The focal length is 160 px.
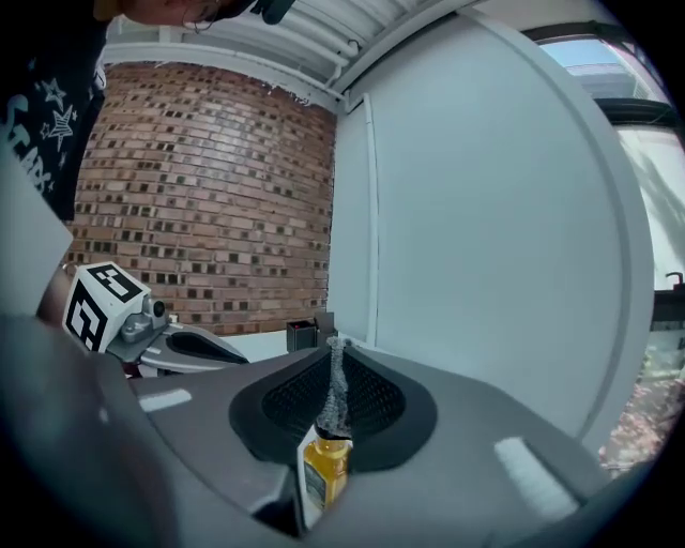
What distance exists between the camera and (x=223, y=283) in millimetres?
655

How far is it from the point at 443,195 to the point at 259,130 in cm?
103.8

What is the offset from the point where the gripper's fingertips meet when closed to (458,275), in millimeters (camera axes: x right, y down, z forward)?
(370, -32, 329)

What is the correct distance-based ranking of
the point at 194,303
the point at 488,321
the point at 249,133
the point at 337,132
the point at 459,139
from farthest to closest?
the point at 337,132 → the point at 249,133 → the point at 194,303 → the point at 459,139 → the point at 488,321

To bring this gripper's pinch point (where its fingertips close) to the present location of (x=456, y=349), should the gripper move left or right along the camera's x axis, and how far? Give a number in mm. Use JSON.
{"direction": "right", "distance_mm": 369}

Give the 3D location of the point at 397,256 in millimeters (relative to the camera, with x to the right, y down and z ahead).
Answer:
(227, -50, 629)

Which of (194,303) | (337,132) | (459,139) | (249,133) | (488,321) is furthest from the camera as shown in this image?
(337,132)

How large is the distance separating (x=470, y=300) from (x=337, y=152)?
121.0cm

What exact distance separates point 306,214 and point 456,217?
76.8 cm

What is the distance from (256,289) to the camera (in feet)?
2.469

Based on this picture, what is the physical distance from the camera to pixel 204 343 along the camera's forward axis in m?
0.142

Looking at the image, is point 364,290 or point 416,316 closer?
point 416,316

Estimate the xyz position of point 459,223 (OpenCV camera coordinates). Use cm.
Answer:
(37.5, -14.5, 43.5)

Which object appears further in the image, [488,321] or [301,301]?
[301,301]

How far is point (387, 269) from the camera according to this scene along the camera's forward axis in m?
0.663

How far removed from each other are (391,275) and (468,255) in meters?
0.302

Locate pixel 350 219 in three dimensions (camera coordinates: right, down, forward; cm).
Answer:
(5.1, -27.2, 87.5)

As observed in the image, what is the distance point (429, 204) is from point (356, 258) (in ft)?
1.382

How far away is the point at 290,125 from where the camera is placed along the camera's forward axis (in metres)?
0.830

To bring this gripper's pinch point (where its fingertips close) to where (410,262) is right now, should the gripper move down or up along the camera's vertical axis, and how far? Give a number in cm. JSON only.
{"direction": "up", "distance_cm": 7.5}

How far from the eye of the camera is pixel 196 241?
57.8cm

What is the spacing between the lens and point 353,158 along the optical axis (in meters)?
0.880

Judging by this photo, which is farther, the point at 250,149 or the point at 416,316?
the point at 250,149

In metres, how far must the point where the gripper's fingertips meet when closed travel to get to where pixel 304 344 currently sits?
0.485

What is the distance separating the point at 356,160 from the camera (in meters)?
0.856

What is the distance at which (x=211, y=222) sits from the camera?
2.021 feet

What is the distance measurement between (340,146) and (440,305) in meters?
1.184
